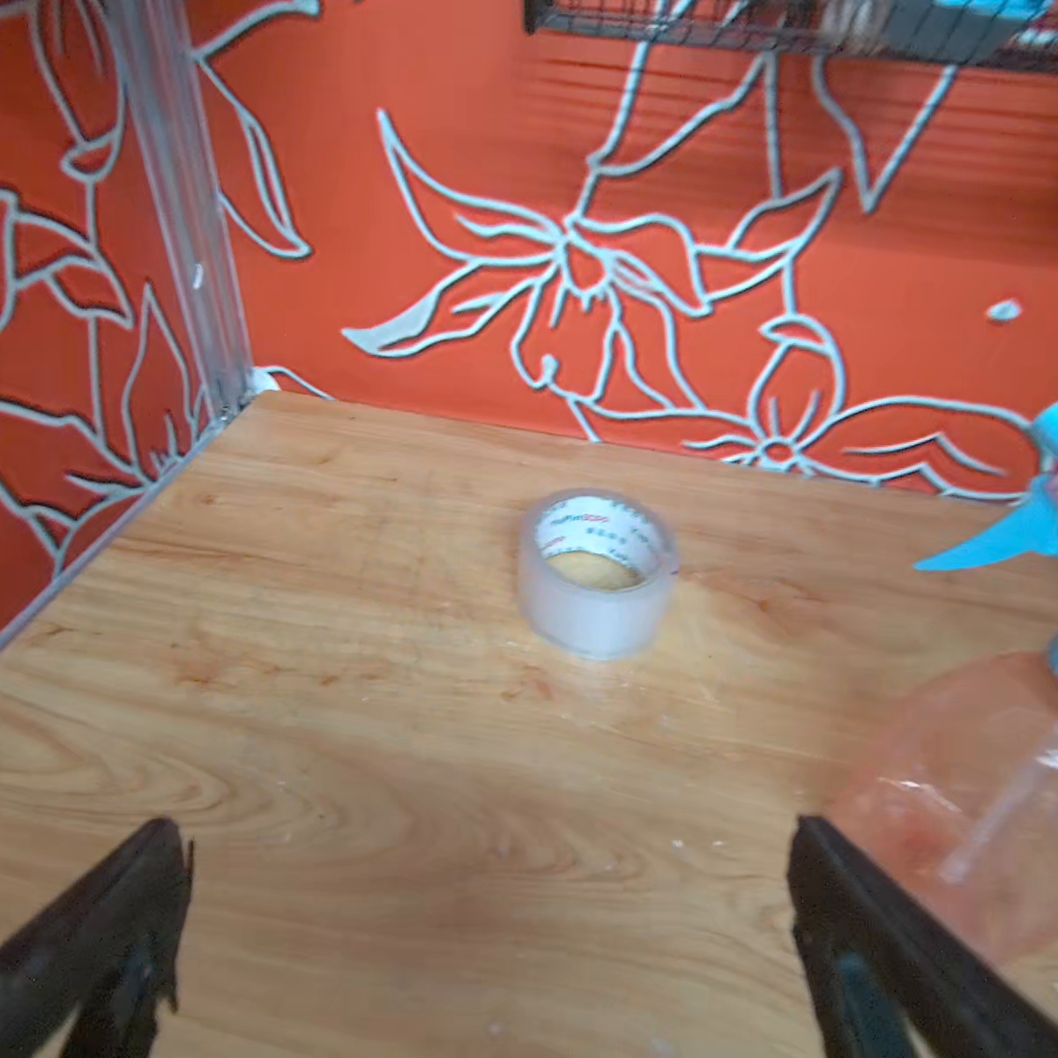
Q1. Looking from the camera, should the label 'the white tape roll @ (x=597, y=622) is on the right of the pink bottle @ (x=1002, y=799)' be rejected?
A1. Yes

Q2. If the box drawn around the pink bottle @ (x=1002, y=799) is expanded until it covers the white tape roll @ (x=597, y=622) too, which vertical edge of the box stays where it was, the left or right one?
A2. Right

